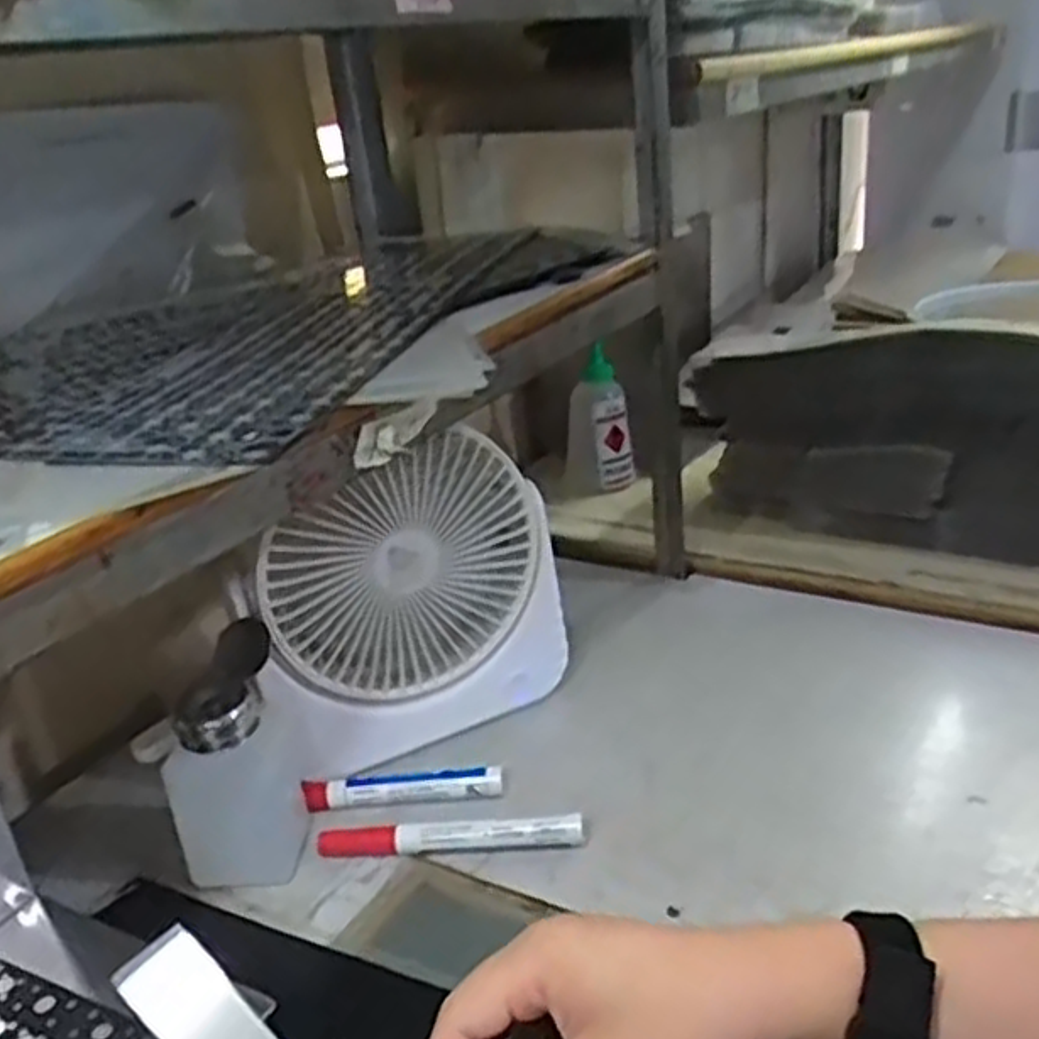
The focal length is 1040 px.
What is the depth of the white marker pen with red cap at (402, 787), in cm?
57.8
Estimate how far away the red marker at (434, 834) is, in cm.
54.1
